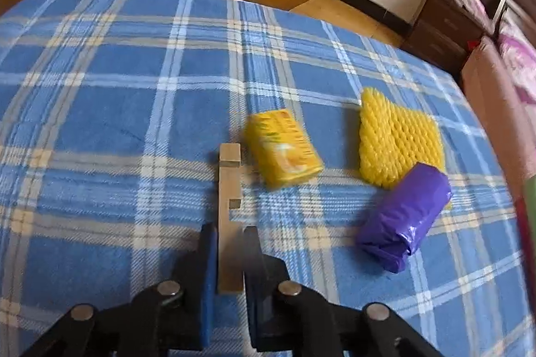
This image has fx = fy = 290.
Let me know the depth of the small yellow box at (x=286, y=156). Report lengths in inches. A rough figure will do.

Depth: 6 inches.

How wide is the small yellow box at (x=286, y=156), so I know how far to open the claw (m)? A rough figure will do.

It's about 0.03 metres across.

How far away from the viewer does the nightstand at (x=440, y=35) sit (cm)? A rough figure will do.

It's roughly 124 centimetres from the lens.

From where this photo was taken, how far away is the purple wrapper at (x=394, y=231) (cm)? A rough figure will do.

The purple wrapper at (x=394, y=231) sits about 12 centimetres away.

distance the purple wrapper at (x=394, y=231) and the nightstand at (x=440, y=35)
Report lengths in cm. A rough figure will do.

Roughly 179 centimetres in a straight line.

